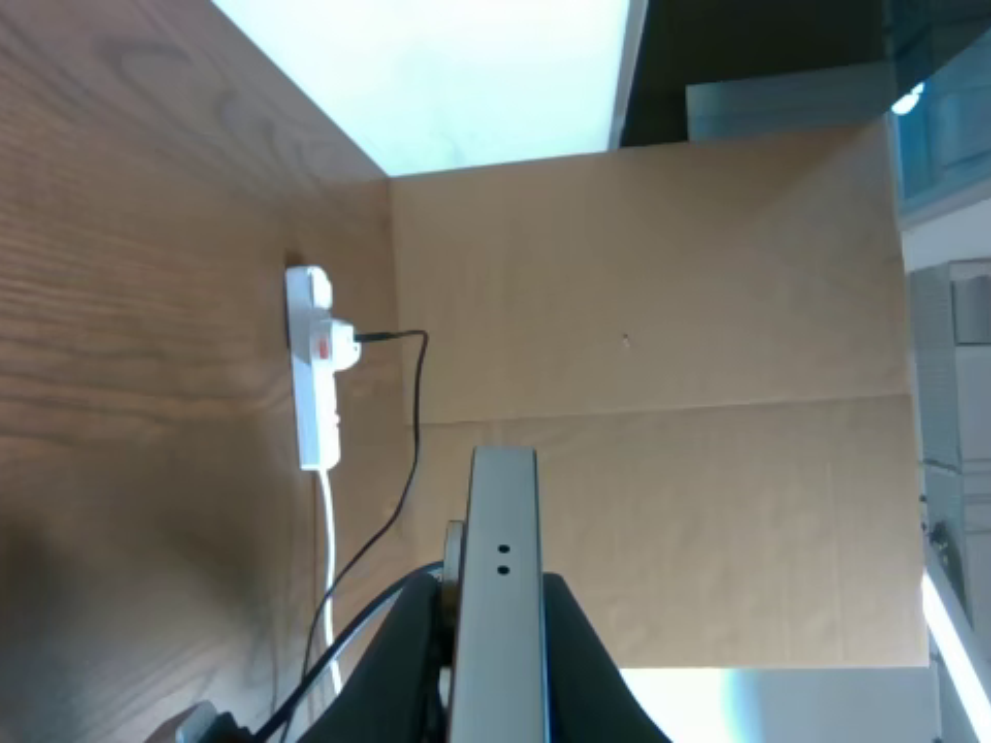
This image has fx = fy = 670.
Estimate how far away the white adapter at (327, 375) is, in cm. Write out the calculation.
Physical size ~ 20.5 cm
Edges: (317, 267), (335, 462)
Size in the image = sqrt((335 - 317)**2 + (462 - 267)**2) = 196 px
Depth = focal length * physical size / size in the image = 670 * 20.5 / 196 = 70.1 cm
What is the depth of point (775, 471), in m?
0.990
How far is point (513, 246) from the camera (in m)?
1.055
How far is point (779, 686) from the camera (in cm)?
311.0
